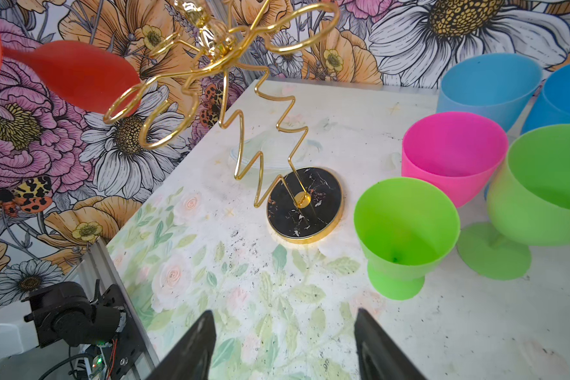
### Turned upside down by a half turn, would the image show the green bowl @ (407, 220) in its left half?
Yes.

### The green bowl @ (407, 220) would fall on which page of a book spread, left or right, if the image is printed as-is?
Right.

